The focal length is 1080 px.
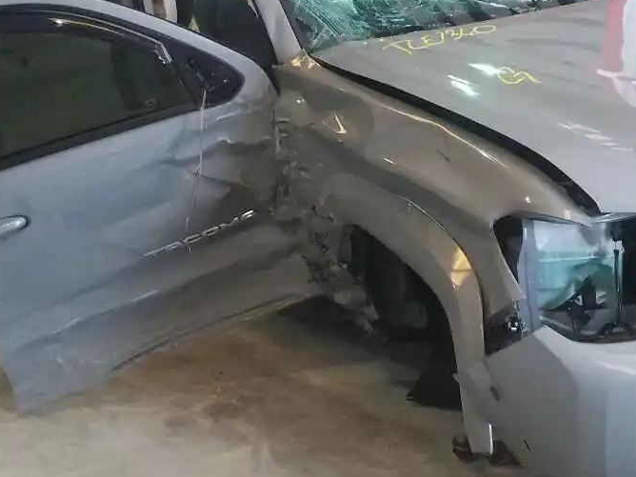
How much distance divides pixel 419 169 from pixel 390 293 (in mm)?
632

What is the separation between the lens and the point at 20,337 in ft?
10.2

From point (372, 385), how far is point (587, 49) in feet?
4.34

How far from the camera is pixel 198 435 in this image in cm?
326

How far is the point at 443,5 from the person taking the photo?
319cm

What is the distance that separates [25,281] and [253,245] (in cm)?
62

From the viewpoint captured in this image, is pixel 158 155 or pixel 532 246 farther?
pixel 158 155

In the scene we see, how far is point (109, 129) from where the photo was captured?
9.94ft

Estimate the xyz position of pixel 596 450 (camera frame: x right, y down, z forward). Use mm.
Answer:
(530, 405, 2037)

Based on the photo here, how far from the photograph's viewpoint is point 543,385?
6.82ft

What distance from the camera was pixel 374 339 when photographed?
144 inches

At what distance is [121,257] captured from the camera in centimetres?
311

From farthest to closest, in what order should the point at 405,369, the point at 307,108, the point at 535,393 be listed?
the point at 405,369
the point at 307,108
the point at 535,393

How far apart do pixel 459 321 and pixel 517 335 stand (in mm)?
162

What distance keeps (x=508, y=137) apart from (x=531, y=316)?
380 millimetres

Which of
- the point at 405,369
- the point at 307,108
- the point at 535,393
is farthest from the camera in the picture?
the point at 405,369

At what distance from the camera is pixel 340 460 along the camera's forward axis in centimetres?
303

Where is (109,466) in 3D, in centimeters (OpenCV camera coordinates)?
(-57, 63, 313)

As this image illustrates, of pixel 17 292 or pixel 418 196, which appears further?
pixel 17 292

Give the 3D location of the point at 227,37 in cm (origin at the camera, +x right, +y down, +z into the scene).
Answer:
(-28, -63, 340)

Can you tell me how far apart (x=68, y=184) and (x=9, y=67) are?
36 centimetres

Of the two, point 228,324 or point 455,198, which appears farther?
point 228,324

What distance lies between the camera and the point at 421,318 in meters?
2.92
